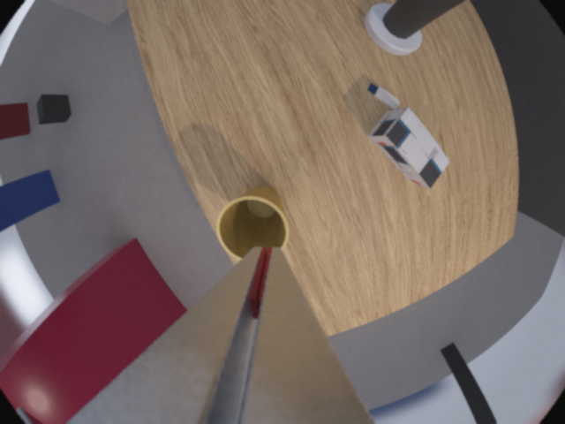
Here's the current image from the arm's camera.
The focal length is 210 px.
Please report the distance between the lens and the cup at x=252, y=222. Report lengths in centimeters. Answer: It's 27.5 cm away.
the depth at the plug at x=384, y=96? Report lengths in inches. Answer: That's 9.0 in.
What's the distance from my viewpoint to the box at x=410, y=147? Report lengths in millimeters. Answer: Roughly 201 mm.
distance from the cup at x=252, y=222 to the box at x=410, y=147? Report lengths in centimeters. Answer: About 22.1 cm apart.
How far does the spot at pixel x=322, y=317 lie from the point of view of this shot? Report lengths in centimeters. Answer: It's about 36.8 cm away.
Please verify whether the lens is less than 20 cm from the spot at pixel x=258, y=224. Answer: no
